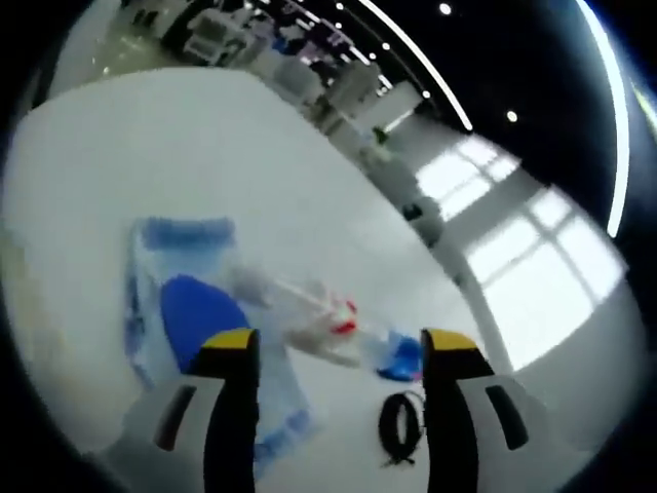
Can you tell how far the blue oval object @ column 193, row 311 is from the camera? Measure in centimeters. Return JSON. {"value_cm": 13.0}
